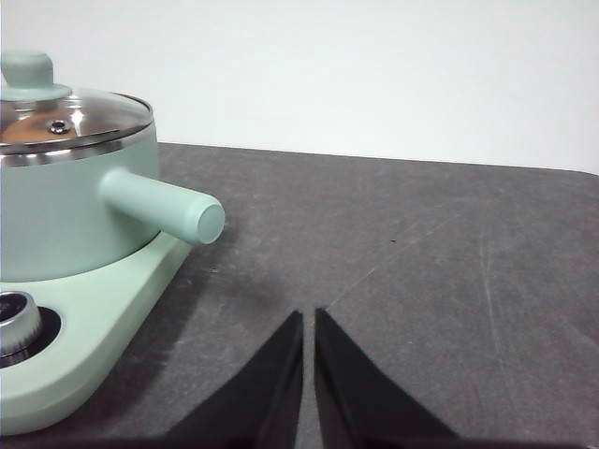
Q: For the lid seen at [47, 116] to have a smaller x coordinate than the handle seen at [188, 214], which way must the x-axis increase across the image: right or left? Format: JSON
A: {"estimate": "right"}
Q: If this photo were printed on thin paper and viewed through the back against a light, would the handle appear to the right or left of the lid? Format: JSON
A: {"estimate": "left"}
